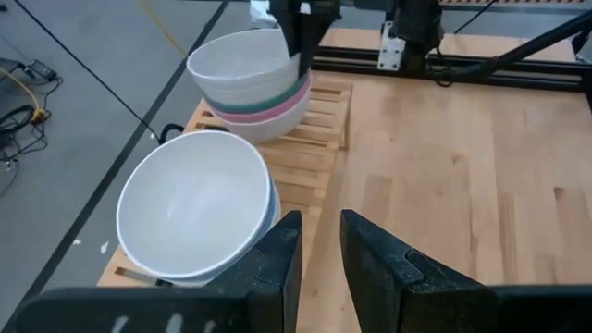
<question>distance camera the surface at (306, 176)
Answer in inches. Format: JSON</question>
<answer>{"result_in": 16.5}</answer>
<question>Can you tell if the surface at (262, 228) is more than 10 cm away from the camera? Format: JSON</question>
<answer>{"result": true}</answer>
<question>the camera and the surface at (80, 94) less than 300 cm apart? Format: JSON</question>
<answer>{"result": true}</answer>
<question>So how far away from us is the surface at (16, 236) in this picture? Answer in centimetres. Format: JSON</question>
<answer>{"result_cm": 162.3}</answer>
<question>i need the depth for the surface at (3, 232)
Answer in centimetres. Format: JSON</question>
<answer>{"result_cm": 164.3}</answer>
